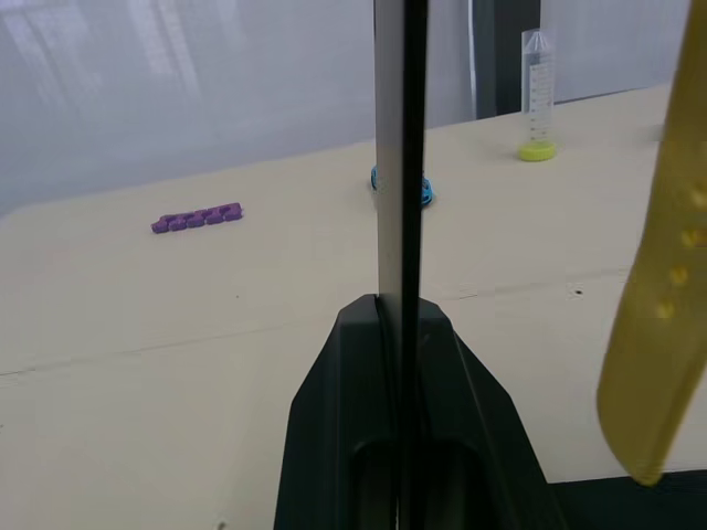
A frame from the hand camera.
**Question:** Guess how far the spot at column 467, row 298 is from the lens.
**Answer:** 270 millimeters

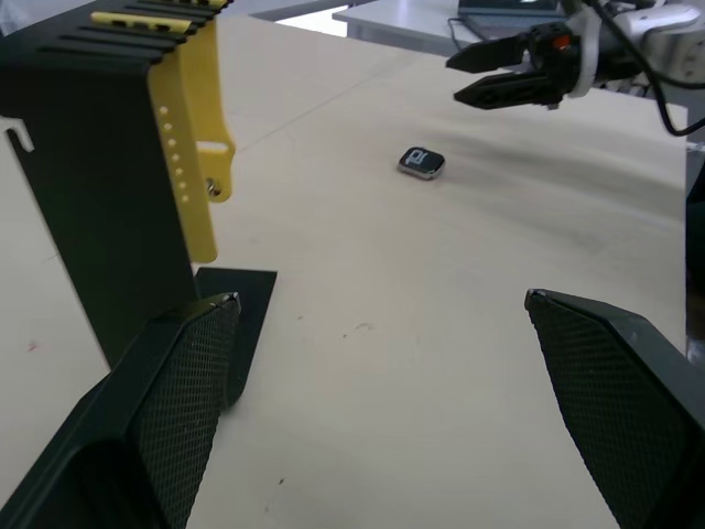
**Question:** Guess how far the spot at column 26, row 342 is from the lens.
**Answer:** 252 millimeters

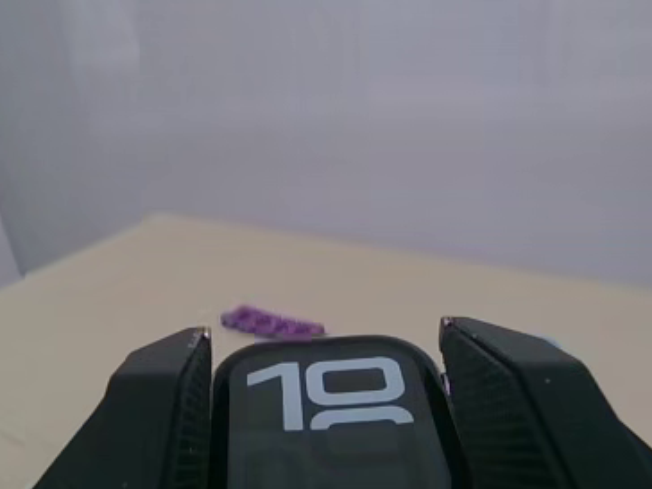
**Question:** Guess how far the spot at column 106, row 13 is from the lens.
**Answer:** 870 millimeters

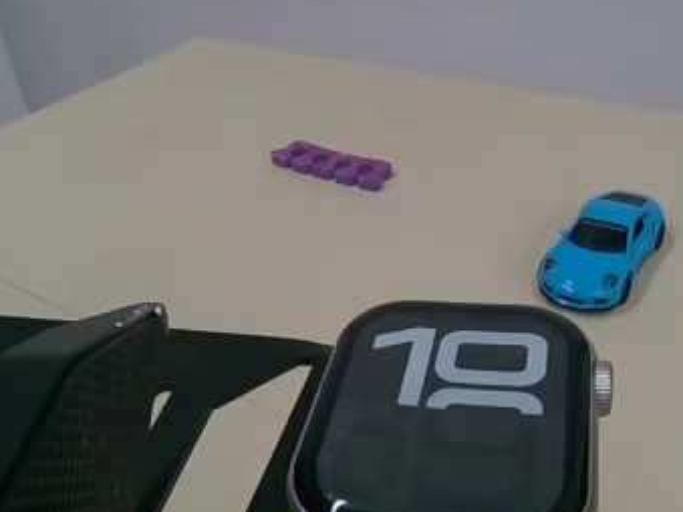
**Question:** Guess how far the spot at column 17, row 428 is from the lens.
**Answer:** 67 millimeters

